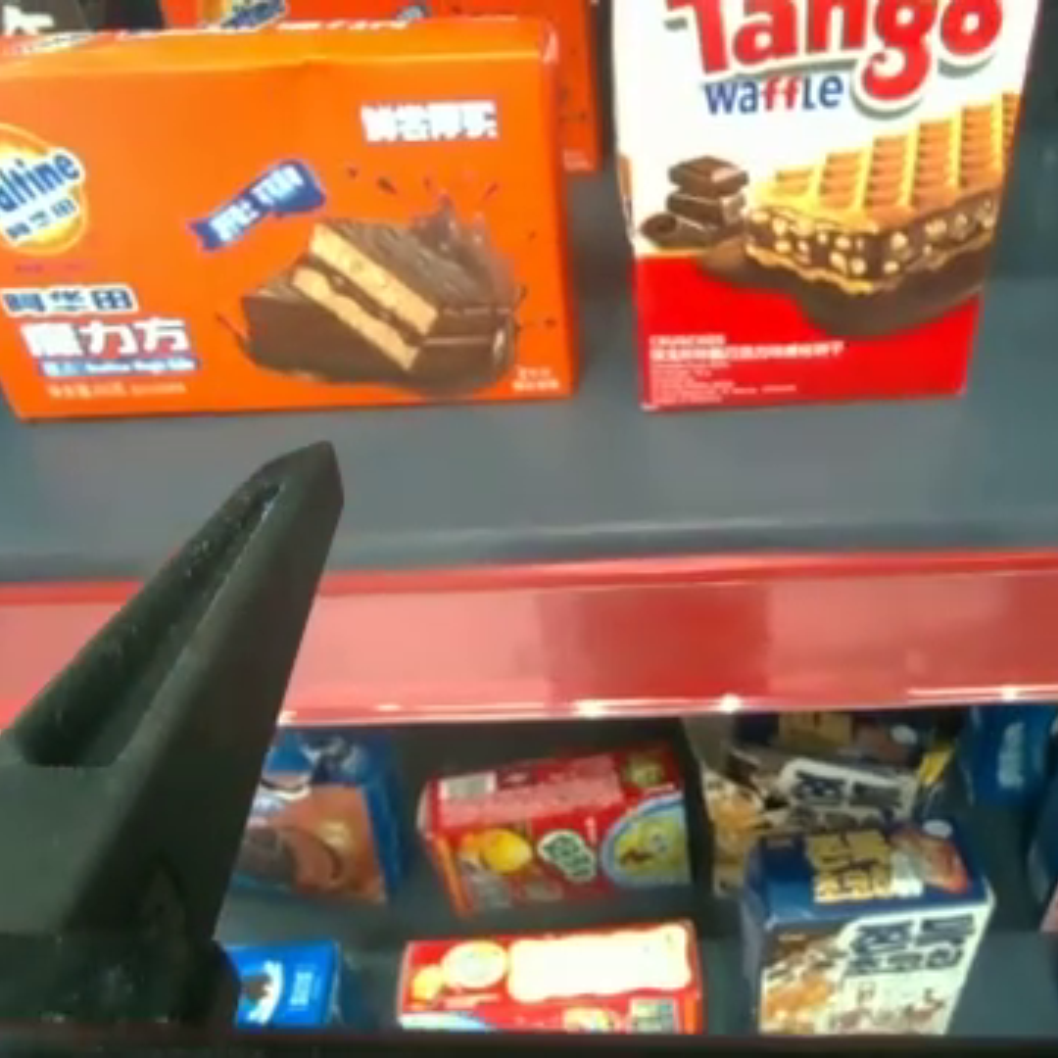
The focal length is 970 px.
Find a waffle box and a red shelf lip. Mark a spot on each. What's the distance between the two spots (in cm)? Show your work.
Waffle box: pixel (818, 113), depth ≈ 23.2 cm
Red shelf lip: pixel (706, 633), depth ≈ 24.6 cm
Difference in the image plane ≈ 13.0 cm
Depth difference = 24.6 - 23.2 = 1.4 cm
Distance = sqrt(difference in the image plane^2 + depth difference^2) = sqrt(13.0^2 + 1.4^2) = 13.1 cm
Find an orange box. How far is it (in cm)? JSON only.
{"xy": [242, 216], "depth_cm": 25.4}
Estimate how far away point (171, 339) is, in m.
0.278
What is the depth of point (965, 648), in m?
0.247
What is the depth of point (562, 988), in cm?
48.6
